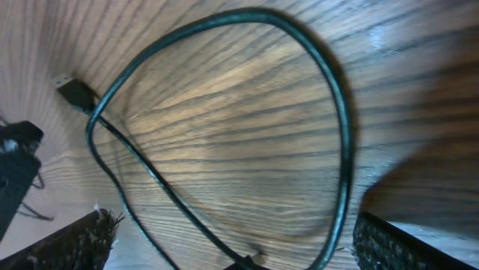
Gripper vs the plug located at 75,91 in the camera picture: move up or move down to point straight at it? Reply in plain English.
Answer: Nudge it up.
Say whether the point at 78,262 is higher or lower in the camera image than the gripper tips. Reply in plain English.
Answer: In the camera image, the point at 78,262 appears lower than the gripper tips.
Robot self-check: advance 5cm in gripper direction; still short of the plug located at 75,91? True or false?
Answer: True
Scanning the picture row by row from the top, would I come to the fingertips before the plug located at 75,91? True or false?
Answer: False.
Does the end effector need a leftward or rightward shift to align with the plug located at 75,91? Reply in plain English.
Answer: left
